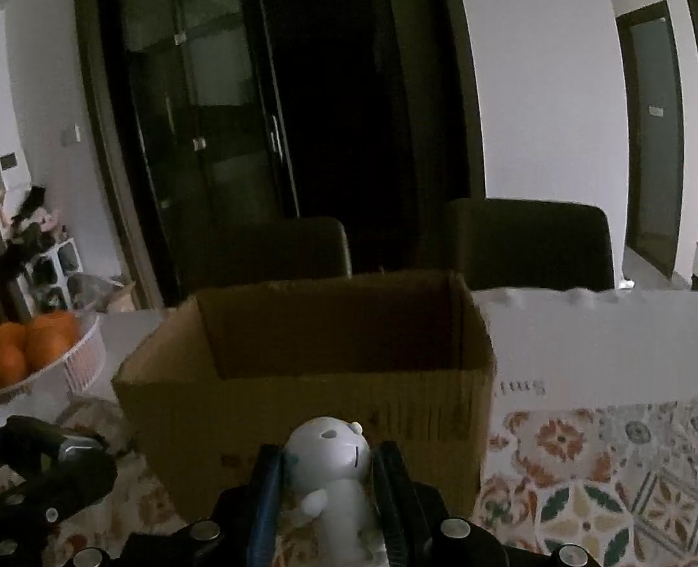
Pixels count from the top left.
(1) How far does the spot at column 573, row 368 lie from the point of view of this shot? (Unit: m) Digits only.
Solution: 0.405
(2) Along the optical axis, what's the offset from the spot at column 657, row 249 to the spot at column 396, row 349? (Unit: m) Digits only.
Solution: -2.185
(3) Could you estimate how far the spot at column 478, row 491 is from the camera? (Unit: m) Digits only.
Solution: 0.209
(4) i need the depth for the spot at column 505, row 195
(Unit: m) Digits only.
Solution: 1.326
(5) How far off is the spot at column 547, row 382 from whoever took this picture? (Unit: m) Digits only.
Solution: 0.388
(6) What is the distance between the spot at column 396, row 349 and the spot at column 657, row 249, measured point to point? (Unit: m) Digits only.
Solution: 3.333
